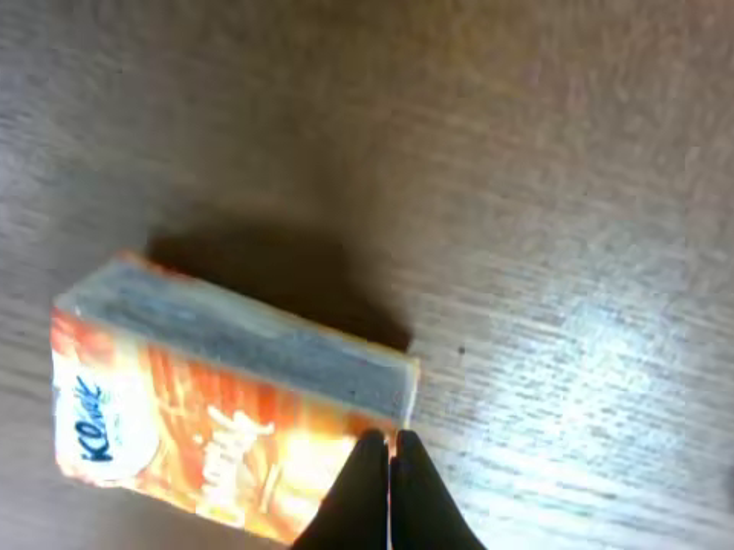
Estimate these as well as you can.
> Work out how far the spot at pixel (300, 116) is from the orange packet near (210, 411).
2.6 in
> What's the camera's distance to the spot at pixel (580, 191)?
4.1 in
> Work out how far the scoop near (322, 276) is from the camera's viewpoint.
No scoop in view, so I can't say.
